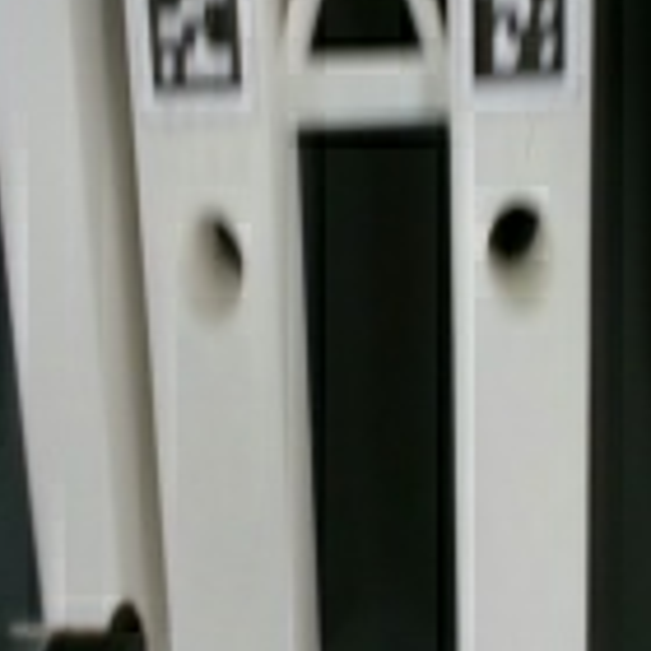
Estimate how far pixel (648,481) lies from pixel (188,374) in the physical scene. 0.121 m.
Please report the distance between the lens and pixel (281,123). 0.171 m.
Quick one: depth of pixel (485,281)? 0.162 m.
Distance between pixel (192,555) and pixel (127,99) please 0.064 m.
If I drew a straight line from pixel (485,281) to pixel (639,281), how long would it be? 0.051 m.
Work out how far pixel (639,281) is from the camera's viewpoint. 0.185 m.
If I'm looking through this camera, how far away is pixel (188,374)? 0.175 m.
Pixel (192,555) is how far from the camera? 0.181 m.
